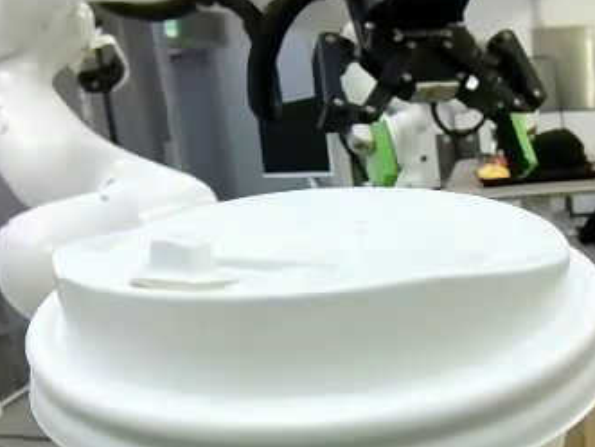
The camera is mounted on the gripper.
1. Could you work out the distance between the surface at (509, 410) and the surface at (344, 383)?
0.7 inches
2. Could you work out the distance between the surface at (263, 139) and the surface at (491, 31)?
139.0 inches
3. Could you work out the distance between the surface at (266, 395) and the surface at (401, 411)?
0.5 inches
